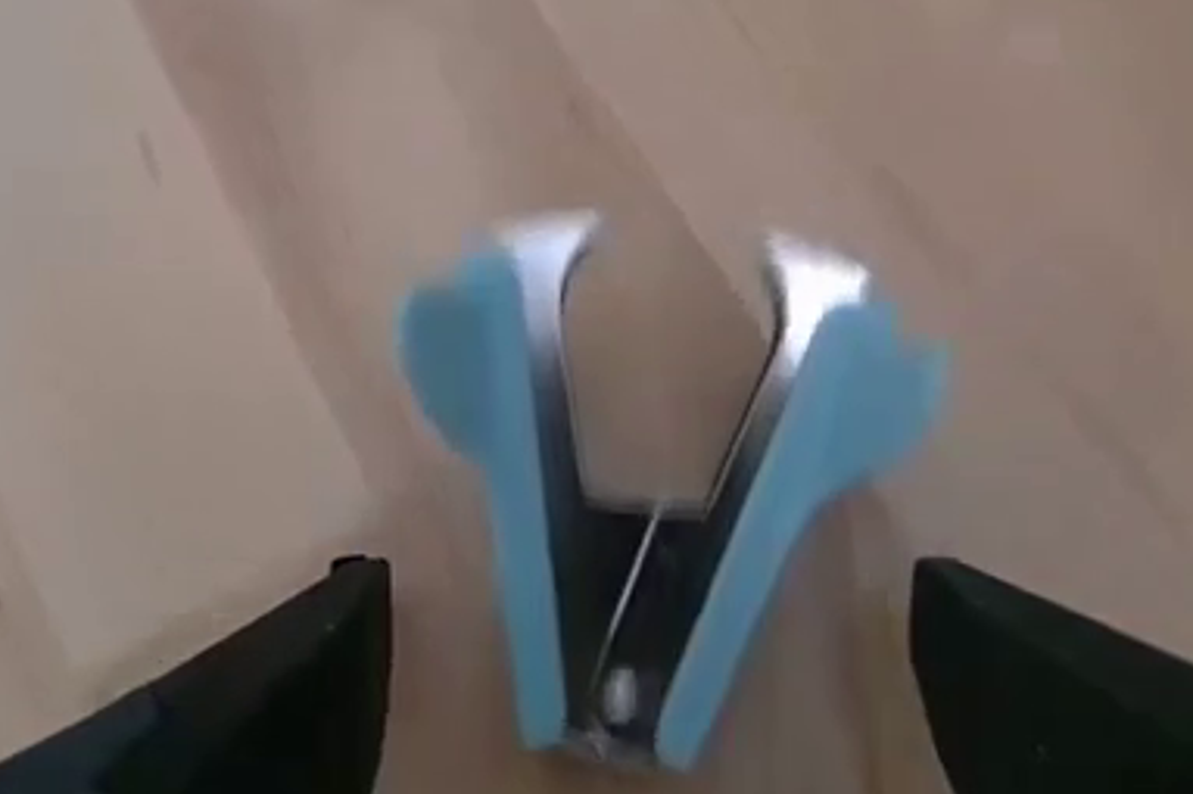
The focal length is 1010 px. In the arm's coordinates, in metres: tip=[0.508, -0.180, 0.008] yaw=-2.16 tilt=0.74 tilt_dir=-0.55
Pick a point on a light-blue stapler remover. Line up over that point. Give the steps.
Light-blue stapler remover: pixel (537, 574)
Going straight down, the gripper lands at: (662, 612)
Gap right in the picture ≈ -0.012 m
Gap up in the picture ≈ 0.002 m
Picture right, in the arm's axes = (cos(yaw), sin(yaw)) = (cos(-2.16), sin(-2.16)) = (-0.556, -0.831)
Picture up, in the arm's axes = (-sin(yaw), cos(yaw)) = (0.831, -0.556)
Move = gap right × picture right + gap up × picture up = -0.012 × (-0.556, -0.831) + 0.002 × (0.831, -0.556) = (0.008, 0.009) m
New position = tip + move = (0.508, -0.180) + (0.008, 0.009) = (0.516, -0.171) m
Distance to move = √(0.008² + 0.009²) = 0.012 m
Lined up to begin with (within 0.02 m)? 0.012 < 0.02, so yes
